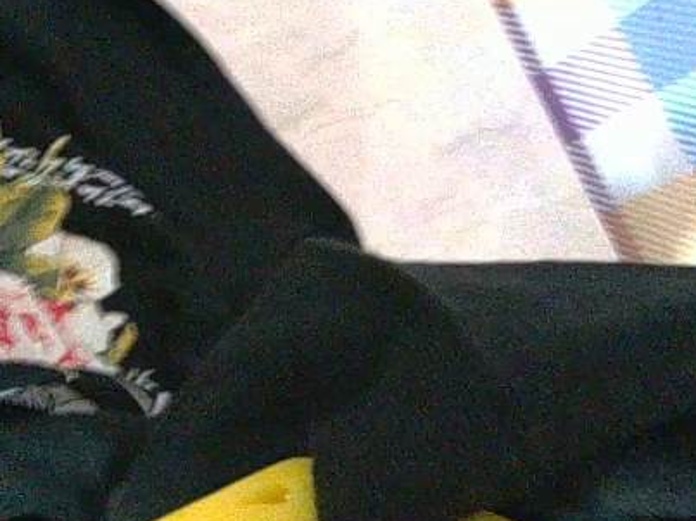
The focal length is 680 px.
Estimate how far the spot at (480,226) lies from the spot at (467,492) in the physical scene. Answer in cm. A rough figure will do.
50 centimeters
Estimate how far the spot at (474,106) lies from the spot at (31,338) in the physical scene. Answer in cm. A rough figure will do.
45 centimeters
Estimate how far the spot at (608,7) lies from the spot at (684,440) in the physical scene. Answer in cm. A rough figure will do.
74 centimeters
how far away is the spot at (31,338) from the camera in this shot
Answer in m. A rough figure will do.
0.29 meters
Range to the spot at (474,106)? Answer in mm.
620 millimeters
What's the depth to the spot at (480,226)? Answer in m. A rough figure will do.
0.55 meters
